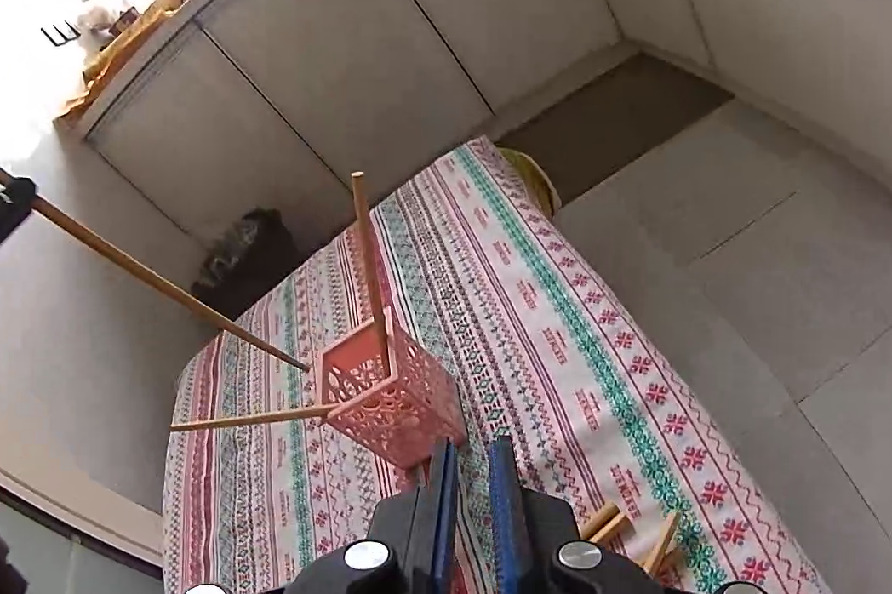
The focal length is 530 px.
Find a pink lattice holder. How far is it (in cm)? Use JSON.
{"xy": [399, 414], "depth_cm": 37.4}
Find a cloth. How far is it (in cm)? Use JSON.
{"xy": [551, 364], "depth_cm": 40.6}
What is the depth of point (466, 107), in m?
1.183
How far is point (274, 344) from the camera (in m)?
0.648
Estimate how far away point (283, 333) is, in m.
0.651
